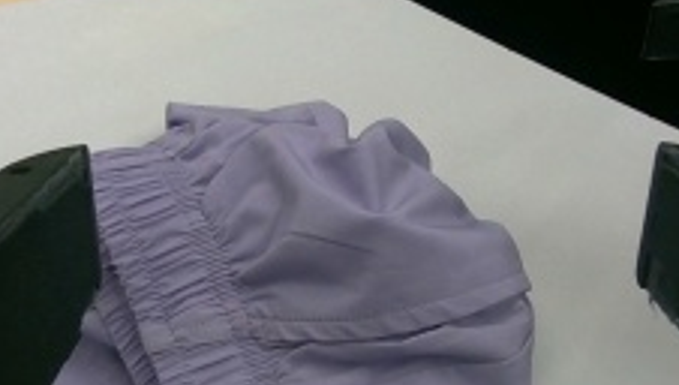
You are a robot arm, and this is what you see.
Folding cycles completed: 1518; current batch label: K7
between the garment at (313, 296) and the spot at pixel (608, 184) which is further from camera -> the spot at pixel (608, 184)
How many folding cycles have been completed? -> 1518 folding cycles.
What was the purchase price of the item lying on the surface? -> The photo cannot show its price.
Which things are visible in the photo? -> Purple garment, pale surface, dark gripper jaws.
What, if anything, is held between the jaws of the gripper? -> Nothing is clearly gripped.
